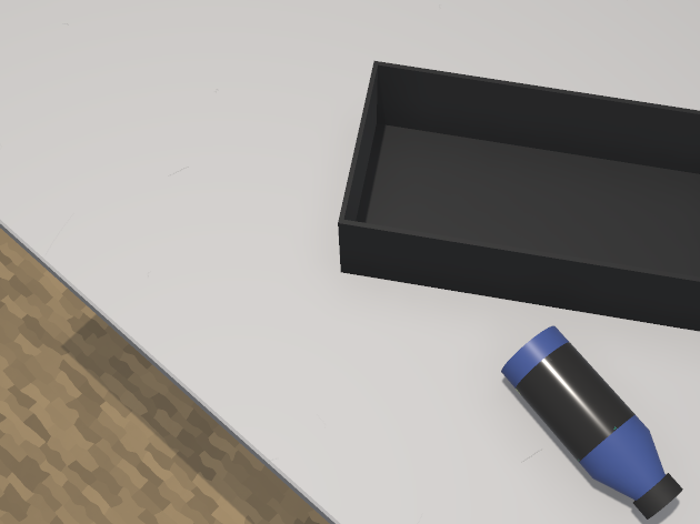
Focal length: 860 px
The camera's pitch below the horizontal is 64 deg.
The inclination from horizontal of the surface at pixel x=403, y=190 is 0 deg.
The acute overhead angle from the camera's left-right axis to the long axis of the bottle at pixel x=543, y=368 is 53 deg.
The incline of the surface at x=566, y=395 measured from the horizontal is 24 deg.
